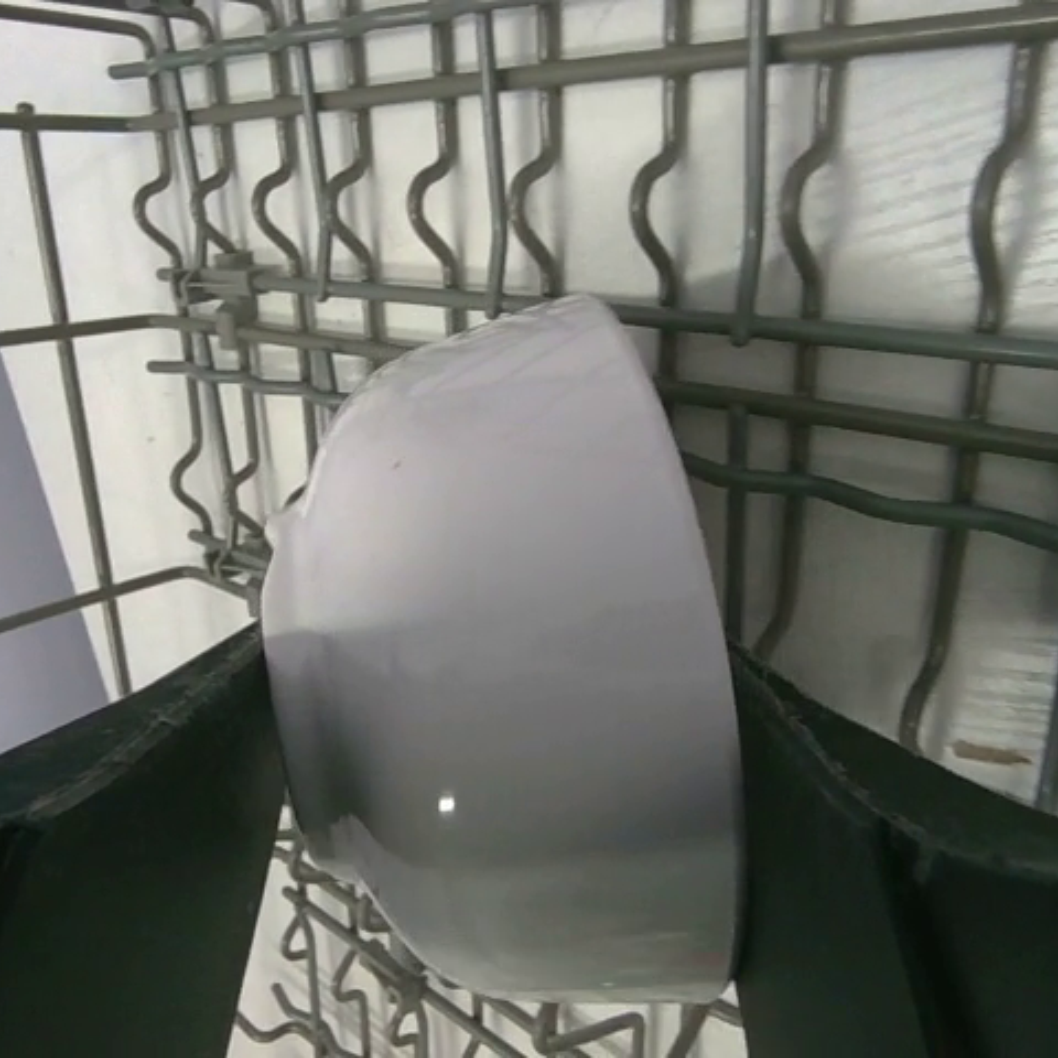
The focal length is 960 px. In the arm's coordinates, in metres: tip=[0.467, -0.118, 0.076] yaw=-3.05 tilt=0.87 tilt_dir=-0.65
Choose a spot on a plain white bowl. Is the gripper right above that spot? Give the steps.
Plain white bowl: at (492, 638)
Where the gripper would land: (694, 553)
Offset right in the picture ~ 0.028 m (measured in the arm's xy plane; from this camera angle, the point appears left of the landing spot)
Offset up in the picture ~ 0.021 m (measured in the arm's xy plane; from this camera angle, the point appears below the landing spot)
Picture right, in the arm's axes = (cos(yaw), sin(yaw)) = (cos(-3.05), sin(-3.05)) = (-0.996, -0.091)
Picture up, in the arm's axes = (-sin(yaw), cos(yaw)) = (0.091, -0.996)
Move = offset right * picture right + offset up * picture up = 0.028 * (-0.996, -0.091) + 0.021 * (0.091, -0.996) = (-0.026, -0.023) m
Goal = tip + move = (0.467, -0.118) + (-0.026, -0.023) = (0.441, -0.141) m
Length of the move = sqrt((-0.026)**2 + (-0.023)**2) = 0.035 m
Lined up (within 0.02 m)? 0.035 >= 0.02, so no
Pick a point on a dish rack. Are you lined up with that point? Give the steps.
Dish rack: at (818, 353)
Where the gripper would land: (694, 553)
Offset right in the picture ~ 0.022 m
Offset up in the picture ~ 0.042 m
Picture right, in the arm's axes = (cos(yaw), sin(yaw)) = (cos(-3.05), sin(-3.05)) = (-0.996, -0.091)
Picture up, in the arm's axes = (-sin(yaw), cos(yaw)) = (0.091, -0.996)
Move = offset right * picture right + offset up * picture up = 0.022 * (-0.996, -0.091) + 0.042 * (0.091, -0.996) = (-0.018, -0.044) m
Goal = tip + move = (0.467, -0.118) + (-0.018, -0.044) = (0.449, -0.162) m
Length of the move = sqrt((-0.018)**2 + (-0.044)**2) = 0.048 m
Lined up (within 0.02 m)? 0.048 >= 0.02, so no
